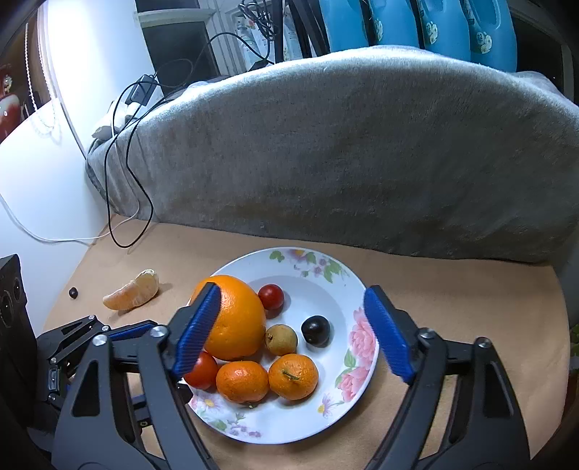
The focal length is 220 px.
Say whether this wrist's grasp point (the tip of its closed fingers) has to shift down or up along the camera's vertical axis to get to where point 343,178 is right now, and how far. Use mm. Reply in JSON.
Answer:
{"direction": "up", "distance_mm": 78}

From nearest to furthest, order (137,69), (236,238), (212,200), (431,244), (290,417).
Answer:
1. (290,417)
2. (431,244)
3. (212,200)
4. (236,238)
5. (137,69)

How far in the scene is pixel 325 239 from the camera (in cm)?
24.4

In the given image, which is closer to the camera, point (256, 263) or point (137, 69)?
point (256, 263)

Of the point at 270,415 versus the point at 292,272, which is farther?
the point at 292,272

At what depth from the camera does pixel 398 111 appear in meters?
0.121

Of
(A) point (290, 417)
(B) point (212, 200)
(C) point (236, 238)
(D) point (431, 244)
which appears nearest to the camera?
(A) point (290, 417)

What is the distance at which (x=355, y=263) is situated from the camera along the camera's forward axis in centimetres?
22.2

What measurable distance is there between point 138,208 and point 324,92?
0.420 m

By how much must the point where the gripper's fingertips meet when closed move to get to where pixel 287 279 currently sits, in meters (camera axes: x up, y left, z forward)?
(-0.012, 0.005, 0.080)

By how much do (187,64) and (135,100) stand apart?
553mm

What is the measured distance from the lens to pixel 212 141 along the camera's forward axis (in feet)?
0.647

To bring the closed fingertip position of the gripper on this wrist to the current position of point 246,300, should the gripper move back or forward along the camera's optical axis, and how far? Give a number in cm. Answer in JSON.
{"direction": "forward", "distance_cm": 3.1}

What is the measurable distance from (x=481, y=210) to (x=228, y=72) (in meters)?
1.027

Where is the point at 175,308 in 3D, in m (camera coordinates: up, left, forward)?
(-0.096, 0.138, 0.228)

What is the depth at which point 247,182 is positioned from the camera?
221 millimetres

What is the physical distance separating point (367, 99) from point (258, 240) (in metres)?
0.209

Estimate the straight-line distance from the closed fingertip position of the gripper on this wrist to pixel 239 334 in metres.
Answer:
0.057

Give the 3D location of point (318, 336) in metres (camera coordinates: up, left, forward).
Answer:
(-0.082, -0.021, 0.154)

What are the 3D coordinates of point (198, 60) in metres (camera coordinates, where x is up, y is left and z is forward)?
(0.712, 0.391, 0.684)

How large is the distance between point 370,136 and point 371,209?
7.0 cm

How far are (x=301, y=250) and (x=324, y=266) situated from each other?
1.13 inches

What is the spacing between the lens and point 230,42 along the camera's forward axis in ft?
2.241

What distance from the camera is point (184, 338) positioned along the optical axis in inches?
2.66

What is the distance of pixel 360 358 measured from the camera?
5.12 inches

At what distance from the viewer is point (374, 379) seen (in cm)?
13.4

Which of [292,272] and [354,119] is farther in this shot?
[292,272]
